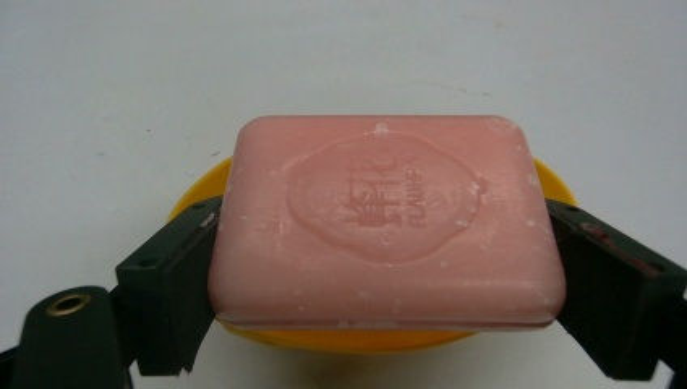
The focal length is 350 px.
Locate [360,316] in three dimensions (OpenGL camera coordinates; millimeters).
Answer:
(3, -24, -70)

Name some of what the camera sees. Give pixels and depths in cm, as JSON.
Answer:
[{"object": "yellow dish", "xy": [559, 183], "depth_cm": 11.5}, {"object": "pink soap bar", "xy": [384, 222], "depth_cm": 7.4}]

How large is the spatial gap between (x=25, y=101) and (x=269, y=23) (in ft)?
0.515

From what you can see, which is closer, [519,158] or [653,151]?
[519,158]

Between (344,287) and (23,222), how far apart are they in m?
0.186

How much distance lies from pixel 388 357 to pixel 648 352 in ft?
0.303

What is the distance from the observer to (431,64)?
0.731ft

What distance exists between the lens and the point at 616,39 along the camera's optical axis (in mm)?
234

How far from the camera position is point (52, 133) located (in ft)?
0.647

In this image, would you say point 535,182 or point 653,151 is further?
point 653,151

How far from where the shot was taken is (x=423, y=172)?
0.263 ft

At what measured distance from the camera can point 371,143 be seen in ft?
0.276

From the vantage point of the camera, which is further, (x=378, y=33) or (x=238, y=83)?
(x=378, y=33)

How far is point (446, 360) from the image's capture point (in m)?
0.140

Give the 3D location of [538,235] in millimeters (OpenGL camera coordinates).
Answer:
(41, -9, -74)

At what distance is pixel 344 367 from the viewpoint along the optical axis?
0.139 meters

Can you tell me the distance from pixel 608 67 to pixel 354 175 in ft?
0.758

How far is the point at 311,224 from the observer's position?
0.246ft
